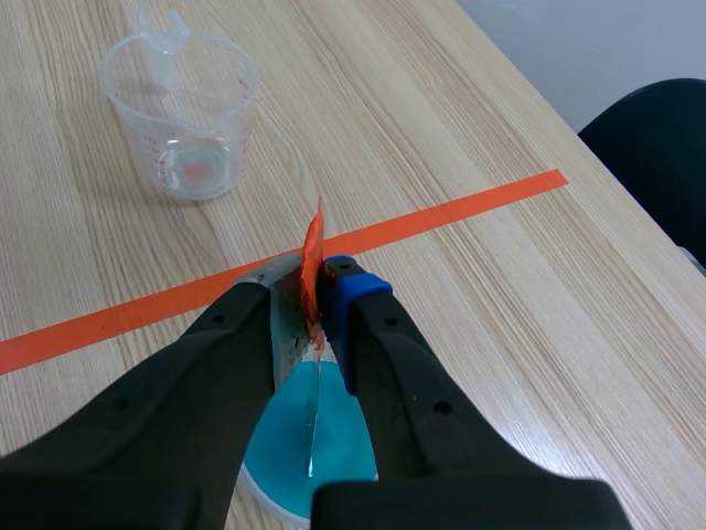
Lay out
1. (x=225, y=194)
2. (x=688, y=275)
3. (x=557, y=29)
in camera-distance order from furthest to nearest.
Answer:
(x=557, y=29) > (x=688, y=275) > (x=225, y=194)

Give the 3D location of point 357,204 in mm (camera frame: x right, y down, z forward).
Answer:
(-2, -48, 357)

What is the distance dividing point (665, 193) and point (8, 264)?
61.1cm

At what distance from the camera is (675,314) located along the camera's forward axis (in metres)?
0.37

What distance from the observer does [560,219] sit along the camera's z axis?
0.40 meters

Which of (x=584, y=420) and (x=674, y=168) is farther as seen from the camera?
(x=674, y=168)

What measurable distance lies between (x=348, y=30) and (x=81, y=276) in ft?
1.21

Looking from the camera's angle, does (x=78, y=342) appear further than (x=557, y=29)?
No

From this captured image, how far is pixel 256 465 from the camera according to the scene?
23.6 cm

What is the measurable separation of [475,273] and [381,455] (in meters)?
0.28

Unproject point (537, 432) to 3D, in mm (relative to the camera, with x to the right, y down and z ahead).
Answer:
(122, 116, 294)

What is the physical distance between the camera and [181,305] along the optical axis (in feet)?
0.93

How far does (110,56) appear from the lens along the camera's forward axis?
262mm

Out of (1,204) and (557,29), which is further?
(557,29)

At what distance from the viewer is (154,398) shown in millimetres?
64

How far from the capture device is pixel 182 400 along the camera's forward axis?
68 mm

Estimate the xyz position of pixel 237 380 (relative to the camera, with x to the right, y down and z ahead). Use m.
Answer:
(-0.025, 0.024, 0.088)

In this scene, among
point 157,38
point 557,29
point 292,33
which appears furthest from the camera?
point 557,29

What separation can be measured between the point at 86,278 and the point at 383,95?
31.0 centimetres

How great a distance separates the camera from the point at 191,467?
2.83 inches

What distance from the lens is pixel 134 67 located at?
28.4cm

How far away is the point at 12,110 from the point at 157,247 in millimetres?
168

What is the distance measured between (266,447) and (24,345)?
0.510ft
